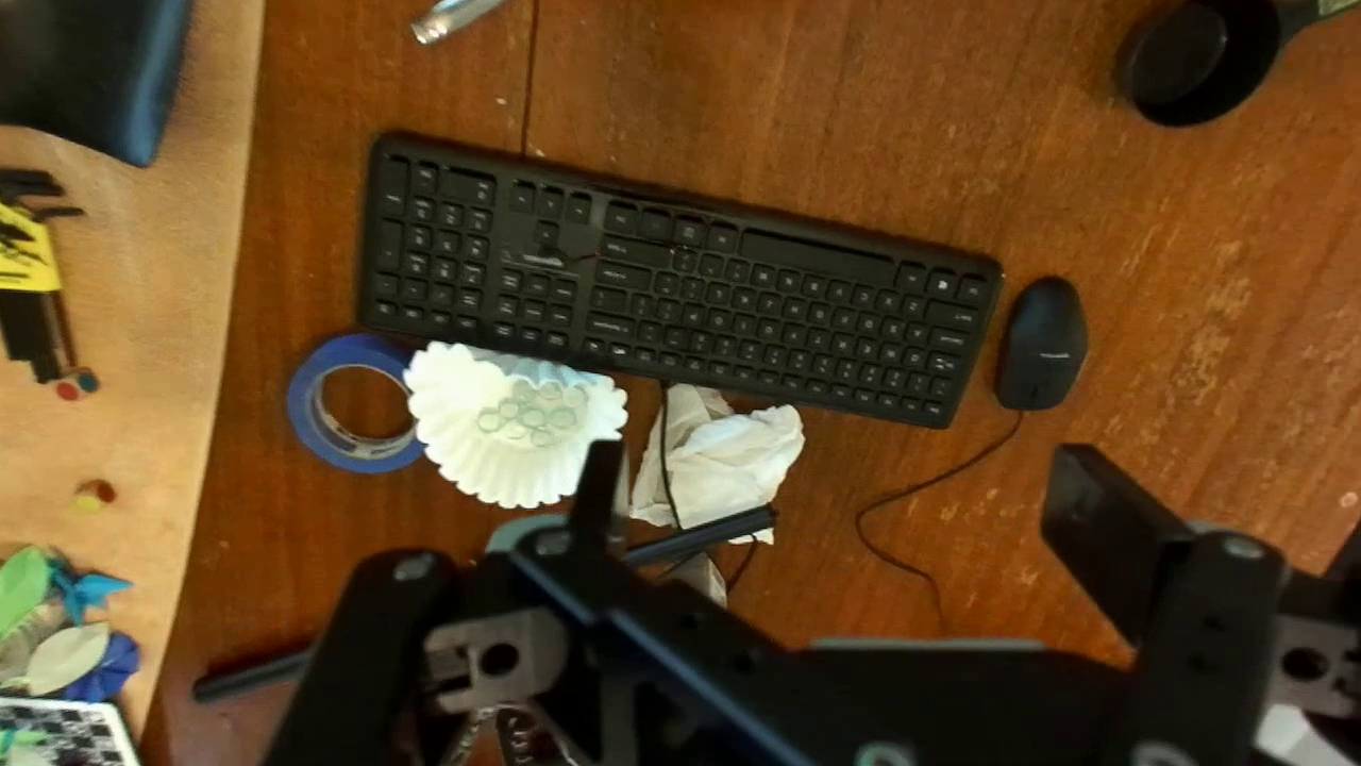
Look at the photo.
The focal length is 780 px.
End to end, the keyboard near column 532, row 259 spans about 45 cm.
